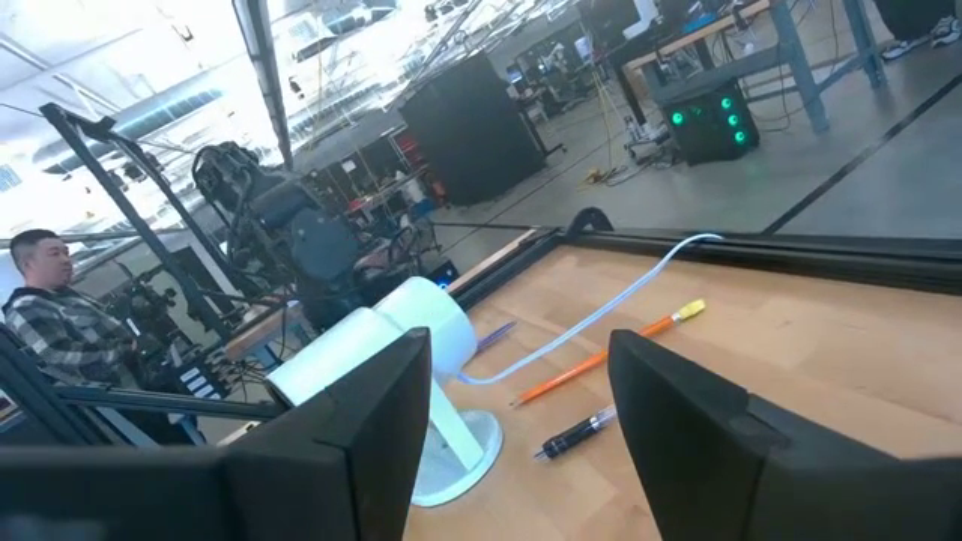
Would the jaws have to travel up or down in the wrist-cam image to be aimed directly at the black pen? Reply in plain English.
Move the hand down.
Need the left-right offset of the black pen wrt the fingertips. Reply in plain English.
Best guess: 0.074m to the right.
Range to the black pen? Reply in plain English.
About 0.373m.
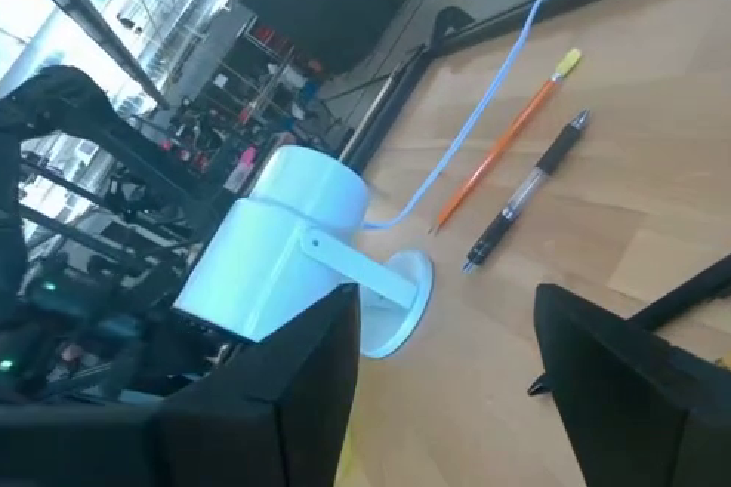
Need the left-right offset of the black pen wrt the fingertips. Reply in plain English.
Best guess: 0.089m to the right.
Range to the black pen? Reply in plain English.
About 0.345m.
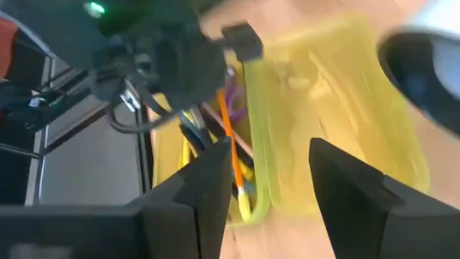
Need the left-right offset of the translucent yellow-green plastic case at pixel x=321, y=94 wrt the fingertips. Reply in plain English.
Best guess: 0.073m to the right.
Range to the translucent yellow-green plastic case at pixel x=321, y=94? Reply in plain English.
About 0.311m.
